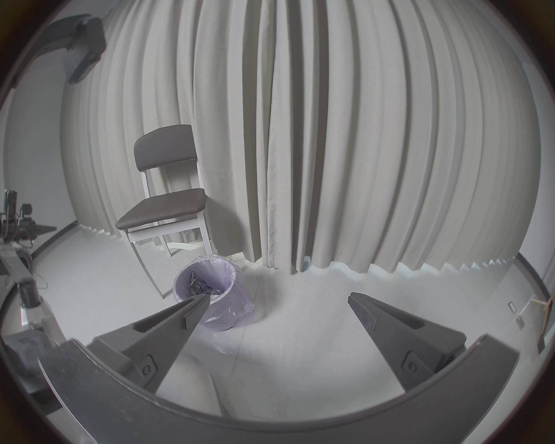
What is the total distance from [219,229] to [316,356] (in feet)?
2.465

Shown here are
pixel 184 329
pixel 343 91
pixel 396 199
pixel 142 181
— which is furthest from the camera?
pixel 142 181

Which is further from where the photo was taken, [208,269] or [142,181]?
[142,181]

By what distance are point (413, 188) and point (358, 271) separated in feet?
1.614

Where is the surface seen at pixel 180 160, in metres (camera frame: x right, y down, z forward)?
(-0.530, -0.339, 0.697)

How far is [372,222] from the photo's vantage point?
60.1cm

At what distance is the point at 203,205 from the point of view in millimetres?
539

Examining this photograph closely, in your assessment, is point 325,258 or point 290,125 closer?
point 290,125

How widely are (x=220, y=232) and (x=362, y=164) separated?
0.785m

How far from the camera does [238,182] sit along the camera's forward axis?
0.700 metres

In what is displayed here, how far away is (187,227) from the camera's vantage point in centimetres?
53.5

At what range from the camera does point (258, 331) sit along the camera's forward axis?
1.716ft

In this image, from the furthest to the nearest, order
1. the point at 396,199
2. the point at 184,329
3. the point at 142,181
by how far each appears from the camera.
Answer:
the point at 142,181 → the point at 396,199 → the point at 184,329

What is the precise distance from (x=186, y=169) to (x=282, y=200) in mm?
662

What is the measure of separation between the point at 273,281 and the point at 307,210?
415 millimetres

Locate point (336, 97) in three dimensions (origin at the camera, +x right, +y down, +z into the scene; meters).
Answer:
(0.221, -0.466, 0.433)

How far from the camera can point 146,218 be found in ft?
1.416

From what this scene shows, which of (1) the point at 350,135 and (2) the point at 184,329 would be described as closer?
(2) the point at 184,329

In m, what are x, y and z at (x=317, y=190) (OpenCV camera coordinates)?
(0.185, -0.147, 0.659)

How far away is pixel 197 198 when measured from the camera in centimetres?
58.7

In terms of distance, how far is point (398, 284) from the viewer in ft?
2.176

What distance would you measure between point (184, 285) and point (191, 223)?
0.235 meters

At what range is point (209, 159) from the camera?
2.057 ft
